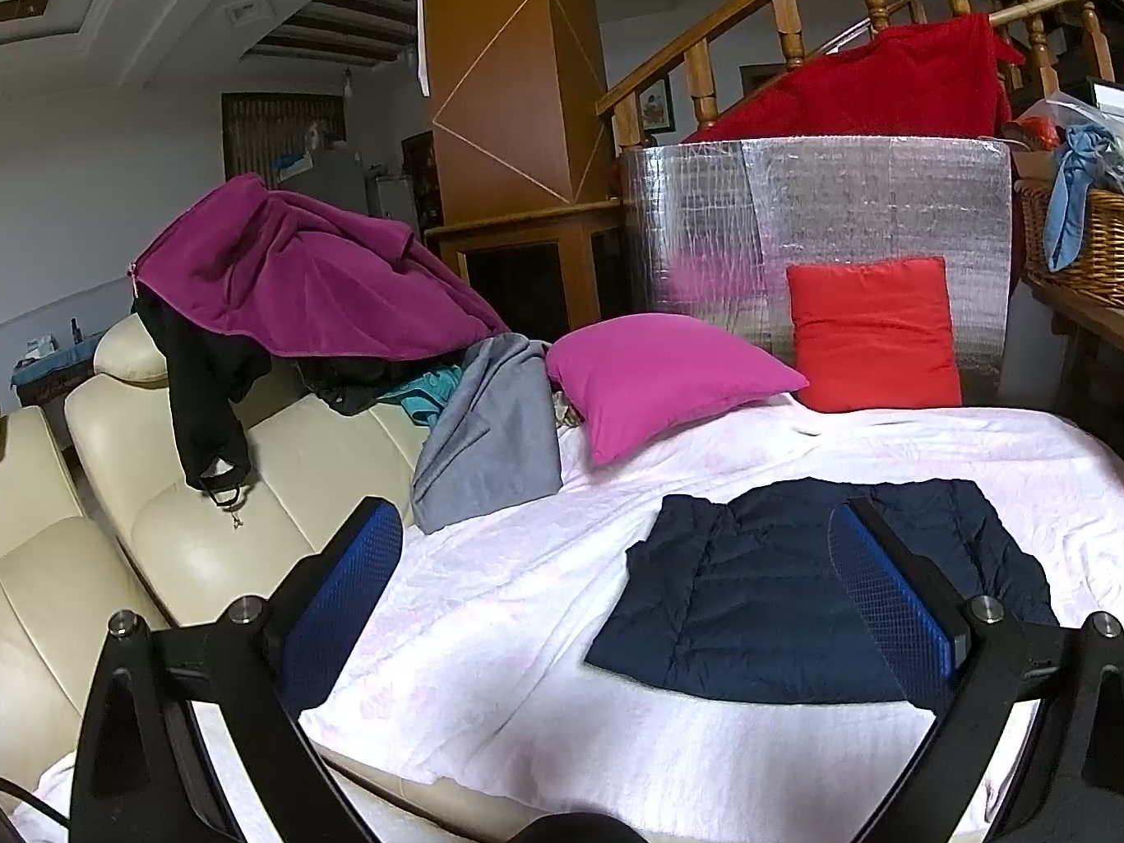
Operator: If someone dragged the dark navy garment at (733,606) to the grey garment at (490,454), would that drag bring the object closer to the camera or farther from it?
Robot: farther
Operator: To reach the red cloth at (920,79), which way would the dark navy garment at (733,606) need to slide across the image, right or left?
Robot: right
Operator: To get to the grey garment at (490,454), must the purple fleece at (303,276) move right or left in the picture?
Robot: right
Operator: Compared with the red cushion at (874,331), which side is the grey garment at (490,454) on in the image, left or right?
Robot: left
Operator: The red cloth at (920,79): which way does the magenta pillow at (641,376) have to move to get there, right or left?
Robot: right
